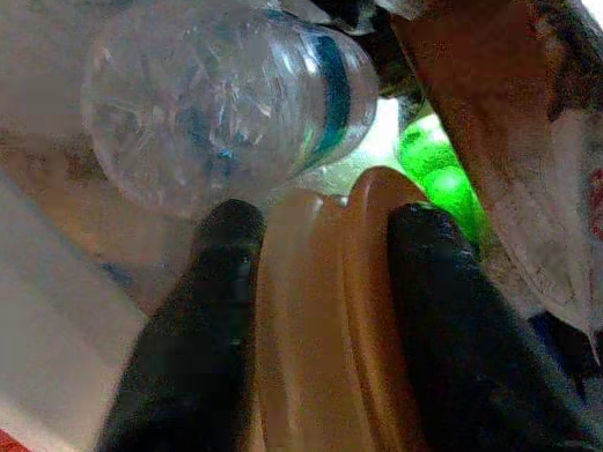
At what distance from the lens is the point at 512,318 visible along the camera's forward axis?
0.065 m

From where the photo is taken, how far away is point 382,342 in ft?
0.236

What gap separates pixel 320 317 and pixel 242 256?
0.017 m

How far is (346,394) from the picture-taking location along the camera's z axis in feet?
0.226

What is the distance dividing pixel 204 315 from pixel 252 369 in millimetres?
12

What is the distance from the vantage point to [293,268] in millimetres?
81

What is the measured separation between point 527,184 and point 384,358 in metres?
0.206

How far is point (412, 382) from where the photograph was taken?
0.230 ft

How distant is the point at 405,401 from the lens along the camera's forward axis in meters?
0.068

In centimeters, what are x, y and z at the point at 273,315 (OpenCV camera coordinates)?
(-0.5, 1.4, 7.6)

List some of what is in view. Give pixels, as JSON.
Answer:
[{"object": "crinkled clear water bottle", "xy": [219, 103]}]

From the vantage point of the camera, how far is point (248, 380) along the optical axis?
0.223ft

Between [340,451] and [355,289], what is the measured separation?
2.4 centimetres

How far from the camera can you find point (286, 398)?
6.9cm

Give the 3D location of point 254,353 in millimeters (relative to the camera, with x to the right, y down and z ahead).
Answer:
(-7, 19, 73)
